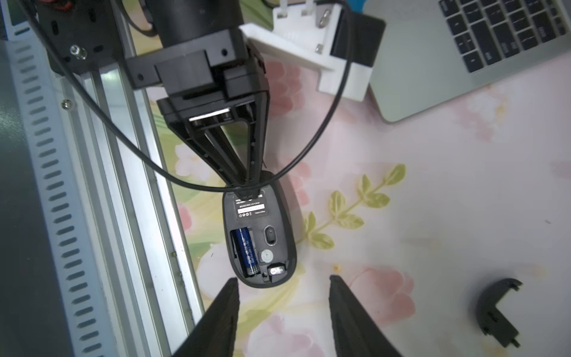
How far must the fingertips go to be at the battery at x=244, y=244? Report lengths in centimetres. Answer in JSON.
Answer:
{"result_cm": 8.5}
Please report the left/right offset of the laptop at x=453, y=45 from the gripper. Report lengths in centimetres. Answer in JSON. Use signs: + is right.
Answer:
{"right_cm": 16.6}
After going 32 cm forward, am I still short of the laptop at x=453, y=45? Answer in JSON.
Answer:
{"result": false}
